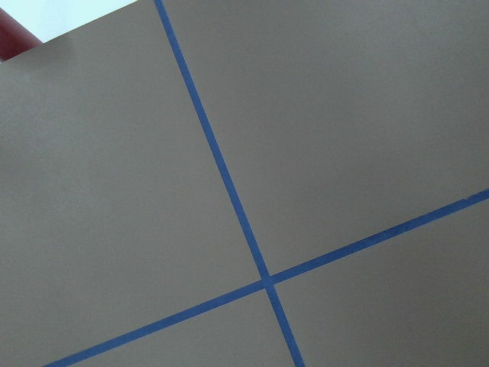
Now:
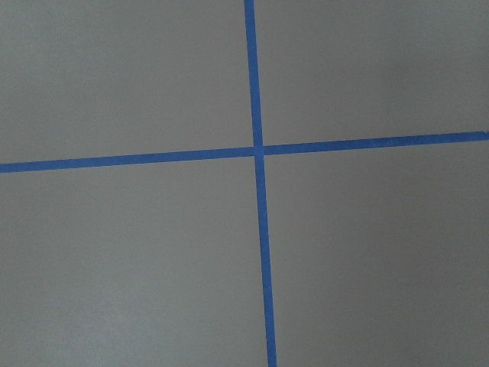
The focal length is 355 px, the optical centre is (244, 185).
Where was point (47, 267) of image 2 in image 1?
out of view
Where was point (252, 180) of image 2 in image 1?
[271, 312]
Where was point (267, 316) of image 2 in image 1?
out of view
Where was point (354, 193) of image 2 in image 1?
[370, 294]
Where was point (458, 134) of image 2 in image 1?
[443, 208]
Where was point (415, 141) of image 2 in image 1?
[406, 228]
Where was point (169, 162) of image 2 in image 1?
[189, 319]
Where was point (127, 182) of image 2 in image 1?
[155, 351]
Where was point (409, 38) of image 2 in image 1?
[363, 143]
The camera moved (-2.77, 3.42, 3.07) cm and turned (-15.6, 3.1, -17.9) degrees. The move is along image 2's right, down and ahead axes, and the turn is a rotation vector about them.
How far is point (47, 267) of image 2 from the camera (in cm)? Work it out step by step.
In image 1: out of view, so can't triangulate
Depth ~ 39.8 cm
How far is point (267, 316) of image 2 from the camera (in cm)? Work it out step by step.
In image 1: out of view, so can't triangulate
Depth ~ 38.9 cm
